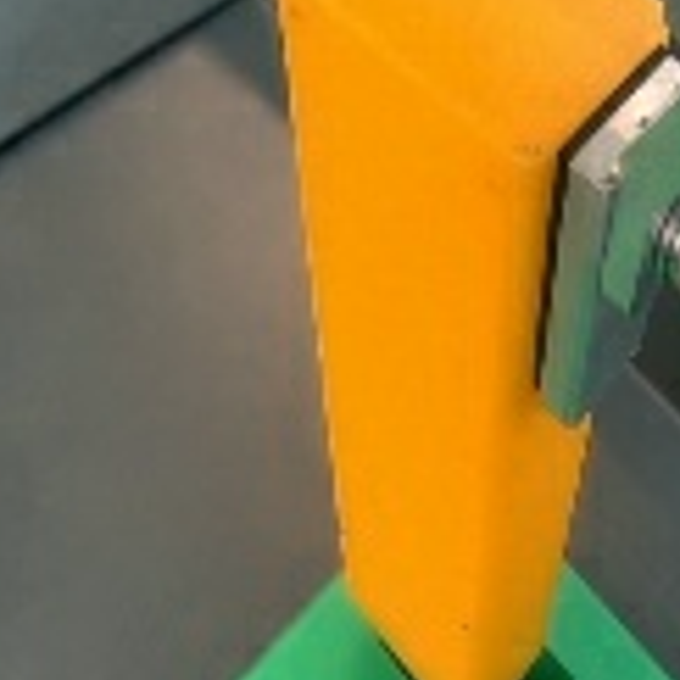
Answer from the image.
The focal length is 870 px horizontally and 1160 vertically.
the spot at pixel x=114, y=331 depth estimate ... 38cm
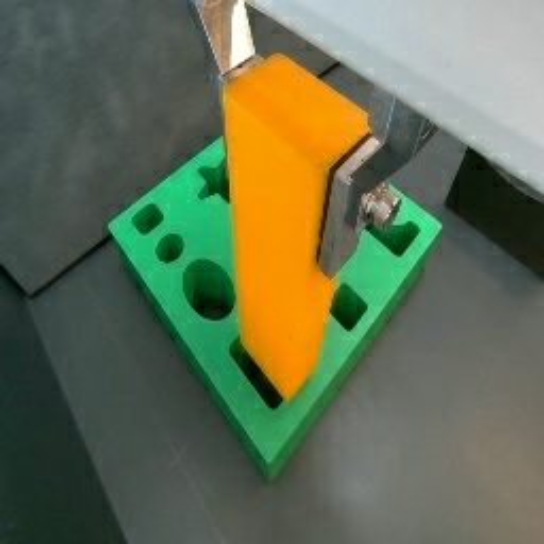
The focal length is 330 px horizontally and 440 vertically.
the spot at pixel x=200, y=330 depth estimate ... 27cm
